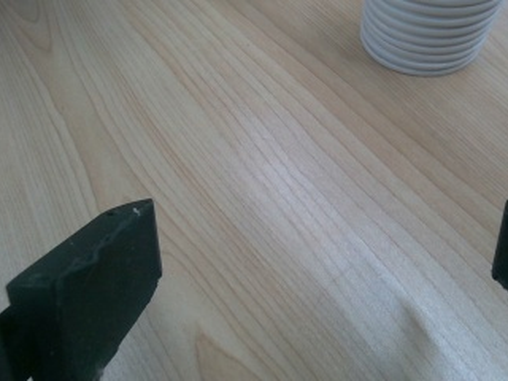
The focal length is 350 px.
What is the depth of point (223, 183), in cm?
16.5
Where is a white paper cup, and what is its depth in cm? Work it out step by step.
Position in the image: (423, 35)
Edges: (361, 38), (484, 38)
Span in pixels = 484 − 361 = 123 px
Real span ≈ 6.7 cm
Distance = focal length × real span ÷ span in pixels = 350 × 6.7 ÷ 123 = 19.1 cm
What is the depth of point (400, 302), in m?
0.134
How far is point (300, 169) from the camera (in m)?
0.167
